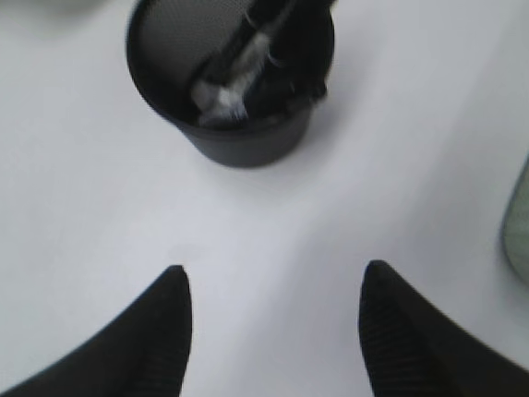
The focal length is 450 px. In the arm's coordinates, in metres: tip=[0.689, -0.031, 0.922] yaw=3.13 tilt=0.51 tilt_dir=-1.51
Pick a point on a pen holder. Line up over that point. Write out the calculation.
Pen holder: at (174, 34)
Going straight down, the gripper lands at: (282, 267)
Offset right in the picture ≈ -0.050 m
Offset up in the picture ≈ 0.114 m
Picture right, in the arm's axes = (cos(yaw), sin(yaw)) = (cos(3.13), sin(3.13)) = (-1.000, 0.012)
Picture up, in the arm's axes = (-sin(yaw), cos(yaw)) = (-0.012, -1.000)
Move = offset right * picture right + offset up * picture up = -0.050 * (-1.000, 0.012) + 0.114 * (-0.012, -1.000) = (0.049, -0.115) m
New position = tip + move = (0.689, -0.031) + (0.049, -0.115) = (0.738, -0.146) m
Length of the move = sqrt(0.049^2 + (-0.115)^2) = 0.125 m
Lined up before moving (within 0.02 m)? 0.125 >= 0.02, so no
